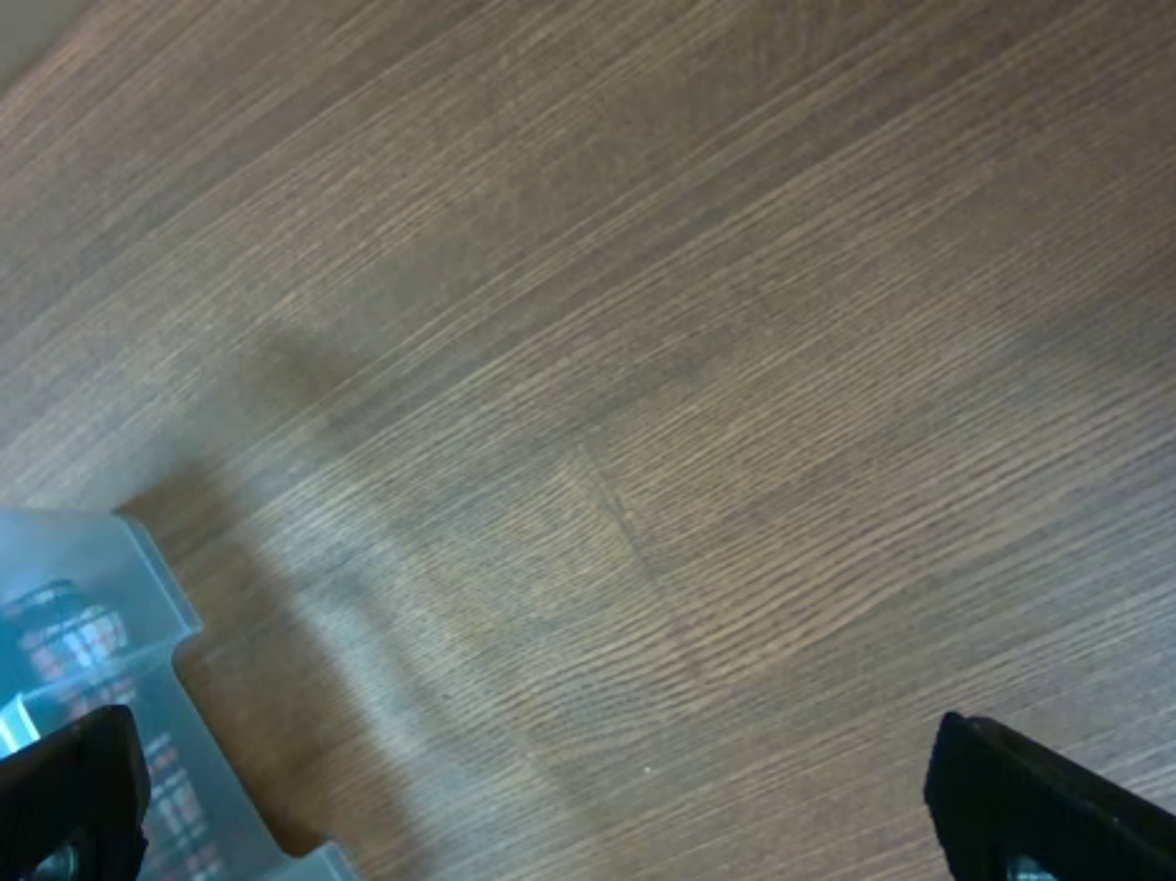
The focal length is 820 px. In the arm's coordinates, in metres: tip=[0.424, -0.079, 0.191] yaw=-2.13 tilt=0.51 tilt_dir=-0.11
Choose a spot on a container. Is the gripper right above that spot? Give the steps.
Container: pixel (13, 617)
Going straight down, the gripper lands at: (692, 562)
Gap right in the picture ~ -0.236 m
Gap up in the picture ~ -0.022 m
Picture right, in the arm's axes = (cos(yaw), sin(yaw)) = (cos(-2.13), sin(-2.13)) = (-0.531, -0.848)
Picture up, in the arm's axes = (-sin(yaw), cos(yaw)) = (0.848, -0.531)
Move = gap right * picture right + gap up * picture up = -0.236 * (-0.531, -0.848) + (-0.022) * (0.848, -0.531) = (0.107, 0.212) m
Target = tip + move = (0.424, -0.079) + (0.107, 0.212) = (0.531, 0.133) m
Distance to move = sqrt(0.107**2 + 0.212**2) = 0.237 m
Lined up (within 0.02 m)? 0.237 >= 0.02, so no
